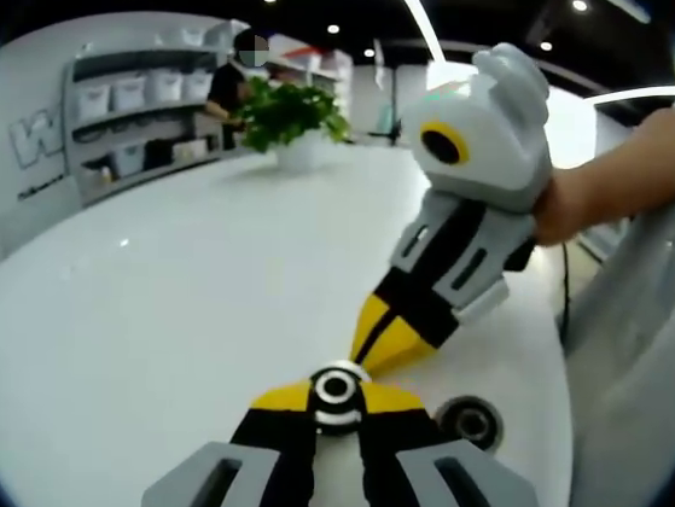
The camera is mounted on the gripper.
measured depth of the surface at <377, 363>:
13.1 cm.
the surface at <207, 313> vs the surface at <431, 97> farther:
The surface at <207, 313>.
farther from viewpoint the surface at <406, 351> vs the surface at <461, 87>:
The surface at <406, 351>.
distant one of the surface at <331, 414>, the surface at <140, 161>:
The surface at <140, 161>.
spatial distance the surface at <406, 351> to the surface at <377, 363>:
1.9 cm.
